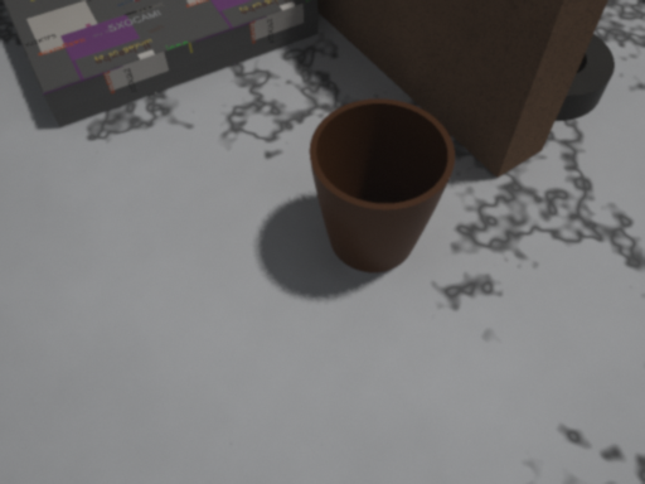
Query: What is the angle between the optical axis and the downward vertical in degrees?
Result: 33 deg.
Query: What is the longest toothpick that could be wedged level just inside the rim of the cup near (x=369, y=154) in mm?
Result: 53 millimeters.
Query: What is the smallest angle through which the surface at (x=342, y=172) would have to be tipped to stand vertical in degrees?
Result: 8 deg.
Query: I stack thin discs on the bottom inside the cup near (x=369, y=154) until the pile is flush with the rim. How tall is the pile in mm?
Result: 56 millimeters.
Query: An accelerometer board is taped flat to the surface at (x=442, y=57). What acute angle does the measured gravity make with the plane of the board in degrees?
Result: 0 deg.
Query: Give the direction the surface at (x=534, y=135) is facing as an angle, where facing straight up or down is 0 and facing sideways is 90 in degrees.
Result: 90 deg.
